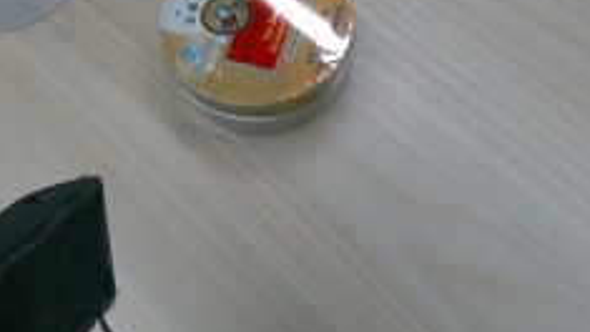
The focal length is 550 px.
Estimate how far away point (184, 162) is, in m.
0.199
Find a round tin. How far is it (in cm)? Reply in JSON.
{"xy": [257, 6], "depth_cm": 19.8}
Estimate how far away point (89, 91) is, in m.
0.210
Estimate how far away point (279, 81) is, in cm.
18.7
